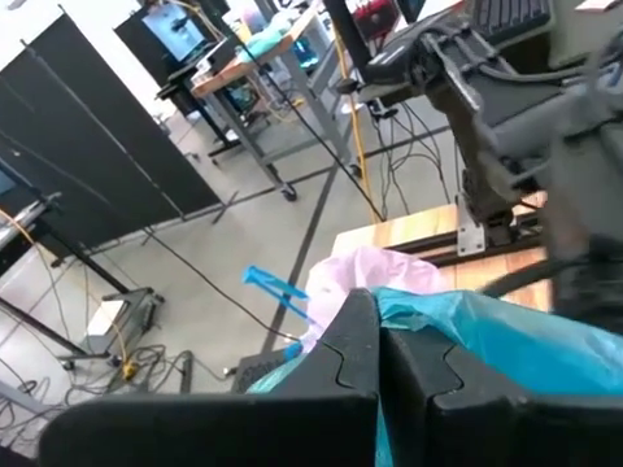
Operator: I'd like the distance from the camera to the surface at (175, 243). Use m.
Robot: Looks like 3.817 metres.
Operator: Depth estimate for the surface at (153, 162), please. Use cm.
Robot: Somewhere near 353.8 centimetres.
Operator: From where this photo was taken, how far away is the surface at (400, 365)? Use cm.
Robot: Looks like 7.4 centimetres.
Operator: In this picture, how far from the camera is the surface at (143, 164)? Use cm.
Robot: Estimated at 354.5 centimetres.
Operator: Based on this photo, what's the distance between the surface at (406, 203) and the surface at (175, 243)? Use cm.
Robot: Approximately 231.4 centimetres.
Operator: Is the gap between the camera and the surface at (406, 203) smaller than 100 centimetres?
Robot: No.
